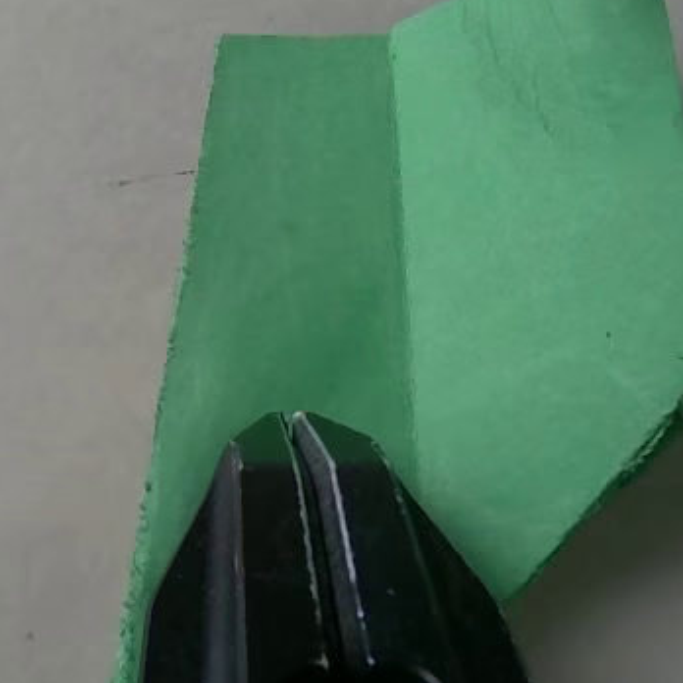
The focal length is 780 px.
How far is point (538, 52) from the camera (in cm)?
11.6
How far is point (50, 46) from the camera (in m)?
0.147
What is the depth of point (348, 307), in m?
0.114
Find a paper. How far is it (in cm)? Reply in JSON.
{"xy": [450, 258], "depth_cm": 11.4}
